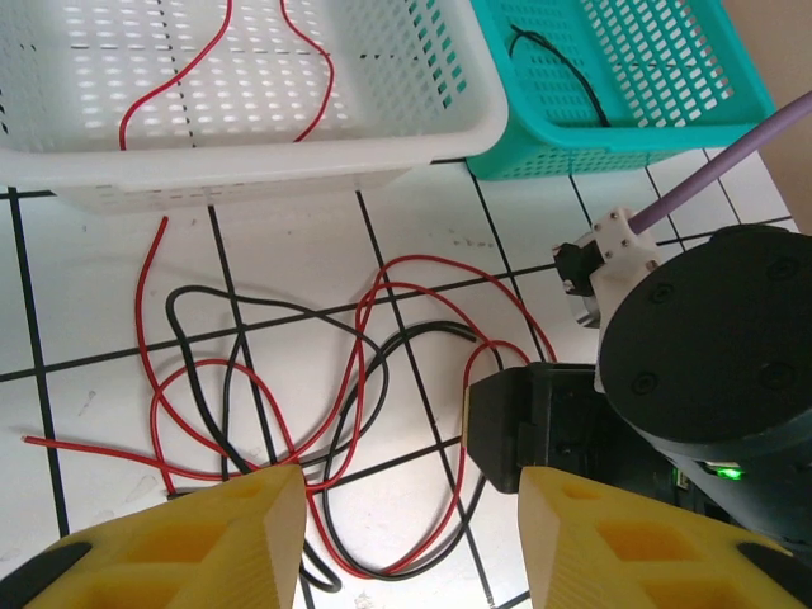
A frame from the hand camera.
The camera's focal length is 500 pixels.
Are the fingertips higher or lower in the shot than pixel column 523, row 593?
The fingertips are higher in the shot.

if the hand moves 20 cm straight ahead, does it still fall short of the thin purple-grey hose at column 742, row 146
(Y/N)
N

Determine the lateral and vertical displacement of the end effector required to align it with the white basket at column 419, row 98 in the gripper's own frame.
The gripper should go 0.7 cm right and 4.9 cm up.

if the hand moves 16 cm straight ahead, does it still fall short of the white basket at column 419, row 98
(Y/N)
Y

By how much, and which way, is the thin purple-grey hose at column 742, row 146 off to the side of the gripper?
Probably 11.9 cm right.

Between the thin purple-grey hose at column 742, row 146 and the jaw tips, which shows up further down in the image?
In the image, the jaw tips appear further down.

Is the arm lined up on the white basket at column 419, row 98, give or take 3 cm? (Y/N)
N

